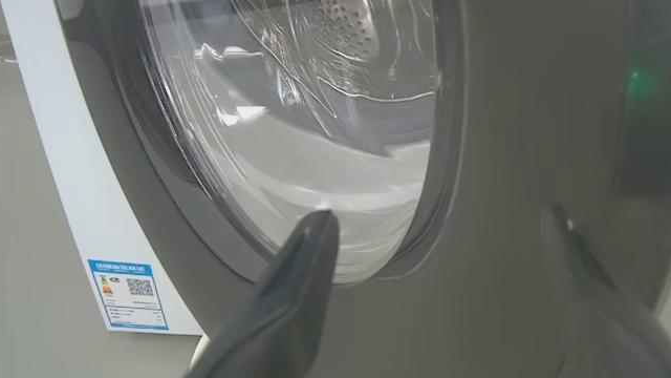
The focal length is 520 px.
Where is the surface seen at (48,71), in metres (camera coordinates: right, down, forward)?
(-0.233, -0.098, 0.476)

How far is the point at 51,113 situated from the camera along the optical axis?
1.648ft

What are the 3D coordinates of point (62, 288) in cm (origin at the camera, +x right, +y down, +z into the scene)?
(-33.9, 12.2, 76.0)

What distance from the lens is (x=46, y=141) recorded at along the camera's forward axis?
0.522 m

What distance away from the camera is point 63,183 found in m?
0.551

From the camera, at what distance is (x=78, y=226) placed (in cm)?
58.2

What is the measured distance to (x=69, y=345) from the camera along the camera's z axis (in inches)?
27.15

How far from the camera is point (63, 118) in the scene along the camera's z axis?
50.2cm

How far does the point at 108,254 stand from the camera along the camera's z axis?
0.602 m

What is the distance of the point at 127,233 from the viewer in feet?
1.893

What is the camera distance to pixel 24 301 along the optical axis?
2.440ft
